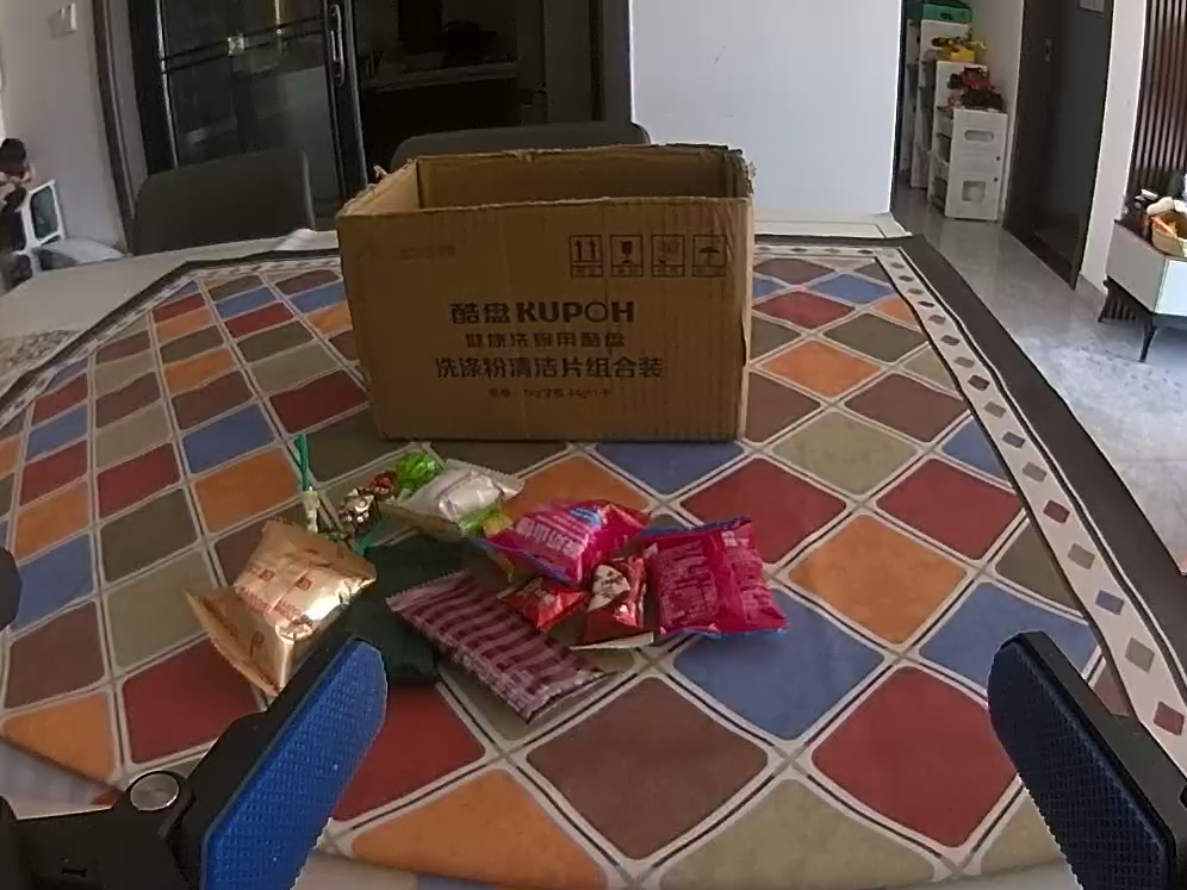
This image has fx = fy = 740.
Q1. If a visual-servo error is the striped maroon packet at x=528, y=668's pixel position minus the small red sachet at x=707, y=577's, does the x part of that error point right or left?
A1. left

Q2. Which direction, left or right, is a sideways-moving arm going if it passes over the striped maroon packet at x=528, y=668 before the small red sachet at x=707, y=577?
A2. right

